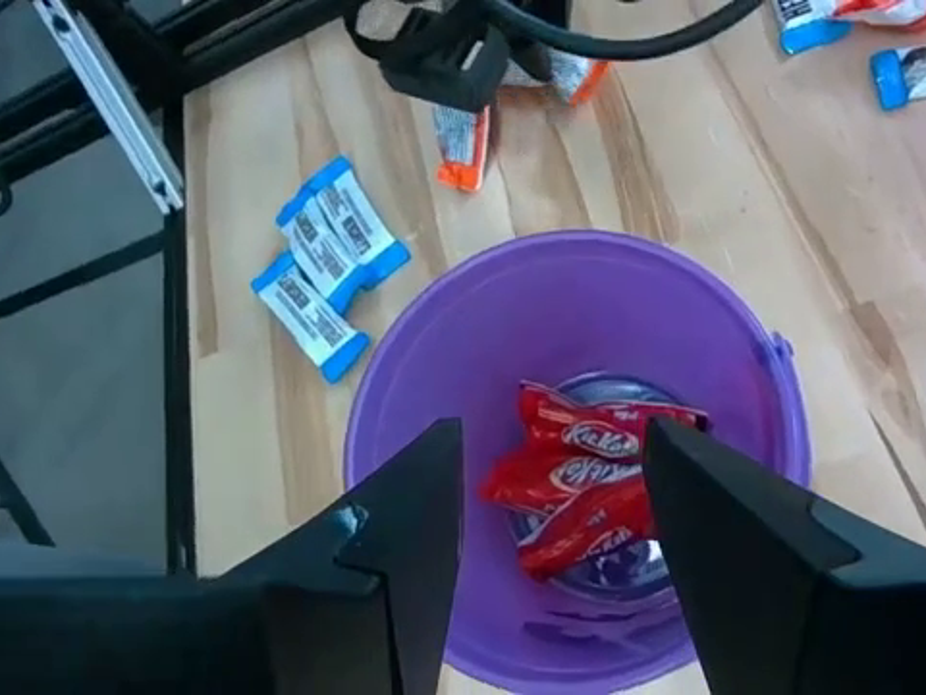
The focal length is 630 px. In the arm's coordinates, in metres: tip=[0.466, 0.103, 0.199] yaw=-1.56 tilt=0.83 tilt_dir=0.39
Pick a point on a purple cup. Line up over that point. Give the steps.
Purple cup: at (739, 311)
Spot straight below the gripper: (701, 546)
Offset right in the picture ≈ 0.031 m
Offset up in the picture ≈ 0.058 m
Picture right, in the arm's axes = (cos(yaw), sin(yaw)) = (cos(-1.56), sin(-1.56)) = (0.011, -1.000)
Picture up, in the arm's axes = (-sin(yaw), cos(yaw)) = (1.000, 0.011)
Move = offset right × picture right + offset up × picture up = 0.031 × (0.011, -1.000) + 0.058 × (1.000, 0.011) = (0.058, -0.030) m
New position = tip + move = (0.466, 0.103) + (0.058, -0.030) = (0.524, 0.073) m
Distance to move = √(0.058² + (-0.030)²) = 0.065 m
Lined up already (within 0.02 m)? 0.065 ≥ 0.02, so no
